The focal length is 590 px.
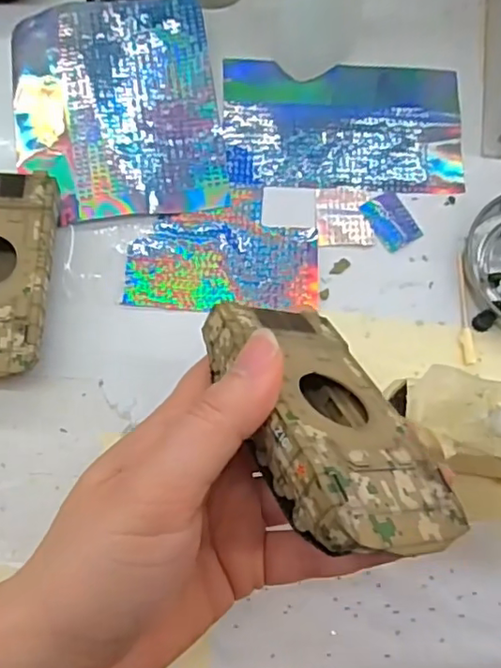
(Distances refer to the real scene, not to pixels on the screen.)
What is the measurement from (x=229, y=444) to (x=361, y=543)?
44mm

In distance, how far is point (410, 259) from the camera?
1.018 ft

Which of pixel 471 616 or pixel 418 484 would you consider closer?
pixel 418 484

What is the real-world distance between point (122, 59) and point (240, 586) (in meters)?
0.273

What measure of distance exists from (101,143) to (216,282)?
0.093 m

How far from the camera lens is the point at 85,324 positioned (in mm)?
277

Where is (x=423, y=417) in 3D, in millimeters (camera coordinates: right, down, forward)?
(67, 34, 237)

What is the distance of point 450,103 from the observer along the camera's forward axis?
348 mm

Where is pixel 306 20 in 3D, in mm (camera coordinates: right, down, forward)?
(25, -149, 324)

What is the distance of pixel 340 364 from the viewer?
204 millimetres

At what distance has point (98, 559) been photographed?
0.480ft

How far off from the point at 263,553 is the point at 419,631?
9.5cm

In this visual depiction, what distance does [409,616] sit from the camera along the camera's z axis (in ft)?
0.786

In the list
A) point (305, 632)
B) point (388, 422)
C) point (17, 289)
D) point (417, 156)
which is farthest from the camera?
point (417, 156)

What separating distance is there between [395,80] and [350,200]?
0.081 metres

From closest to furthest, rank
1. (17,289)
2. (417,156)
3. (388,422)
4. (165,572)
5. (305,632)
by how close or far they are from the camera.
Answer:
1. (165,572)
2. (388,422)
3. (305,632)
4. (17,289)
5. (417,156)

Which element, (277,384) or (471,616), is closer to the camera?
(277,384)

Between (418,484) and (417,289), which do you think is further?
(417,289)

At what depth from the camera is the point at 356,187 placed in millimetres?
323

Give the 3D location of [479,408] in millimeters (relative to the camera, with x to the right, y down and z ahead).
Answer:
(91, 32, 245)

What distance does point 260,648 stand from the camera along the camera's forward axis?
0.748 ft

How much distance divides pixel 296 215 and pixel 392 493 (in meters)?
0.182

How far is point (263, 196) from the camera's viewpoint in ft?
1.036
